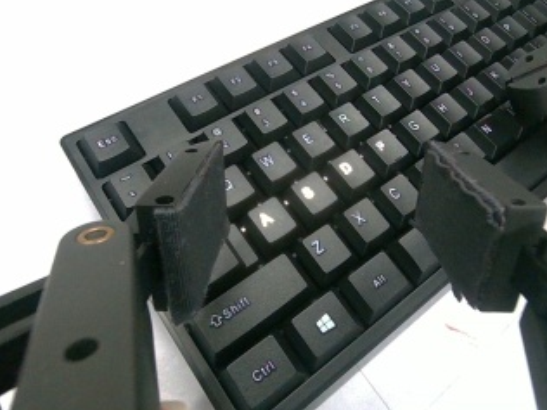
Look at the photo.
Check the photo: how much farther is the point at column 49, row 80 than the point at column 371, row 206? ~4 centimeters
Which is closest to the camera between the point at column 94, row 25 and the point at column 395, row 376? the point at column 395, row 376
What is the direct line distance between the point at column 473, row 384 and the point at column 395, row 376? ~3 centimeters
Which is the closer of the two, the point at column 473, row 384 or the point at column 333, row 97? the point at column 473, row 384
